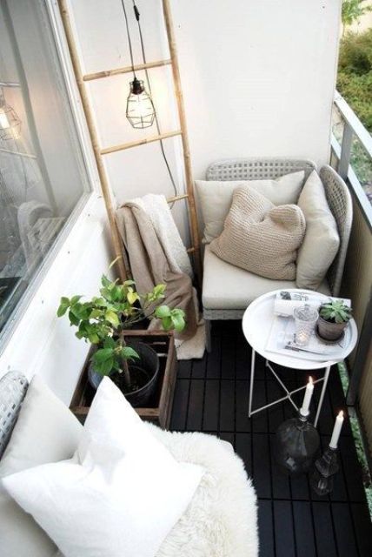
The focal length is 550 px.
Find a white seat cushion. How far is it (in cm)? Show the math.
Pixel: (236, 285)
Endpoints: (202, 282), (329, 292)
Span in the image = √((329 - 202)² + (292 - 282)²) = 127 px
Actual span ≈ 53.8 cm
Depth = focal length × actual span / span in the image = 550 × 53.8 / 127 = 233.0 cm
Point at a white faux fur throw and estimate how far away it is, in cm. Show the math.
Pixel: (212, 502)
Endpoints: (196, 432), (222, 556)
Span in the image = √((222 - 196)² + (556 - 432)²) = 127 px
Actual span ≈ 37.2 cm
Depth = focal length × actual span / span in the image = 550 × 37.2 / 127 = 161.1 cm
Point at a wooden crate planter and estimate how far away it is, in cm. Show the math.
Pixel: (163, 385)
Endpoints: (74, 412), (176, 363)
Span in the image = √((176 - 74)² + (412 - 363)²) = 113 px
Actual span ≈ 44.6 cm
Depth = focal length × actual span / span in the image = 550 × 44.6 / 113 = 217.1 cm
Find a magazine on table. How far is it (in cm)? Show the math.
Pixel: (288, 328)
Endpoints: (274, 305), (336, 358)
Span in the image = √((336 - 274)² + (358 - 305)²) = 82 px
Actual span ≈ 29.9 cm
Depth = focal length × actual span / span in the image = 550 × 29.9 / 82 = 200.5 cm
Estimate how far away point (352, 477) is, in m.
2.010
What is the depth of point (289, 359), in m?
1.940
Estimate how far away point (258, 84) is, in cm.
240.4
